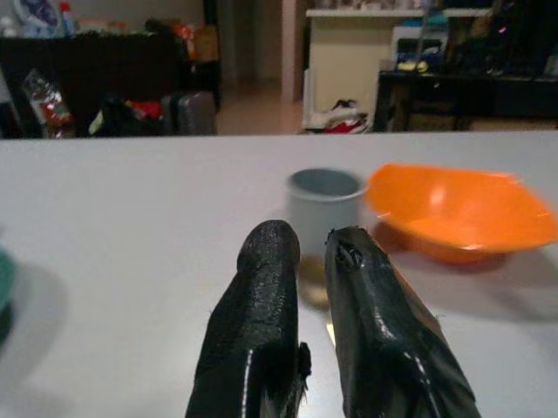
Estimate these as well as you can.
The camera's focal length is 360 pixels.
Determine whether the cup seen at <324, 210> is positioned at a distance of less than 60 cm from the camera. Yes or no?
yes

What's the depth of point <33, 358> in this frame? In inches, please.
~10.6 in

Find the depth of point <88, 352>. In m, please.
~0.272 m

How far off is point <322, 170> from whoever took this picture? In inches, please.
~14.4 in

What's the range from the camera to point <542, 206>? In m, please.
~0.353 m

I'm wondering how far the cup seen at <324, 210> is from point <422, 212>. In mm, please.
~175 mm

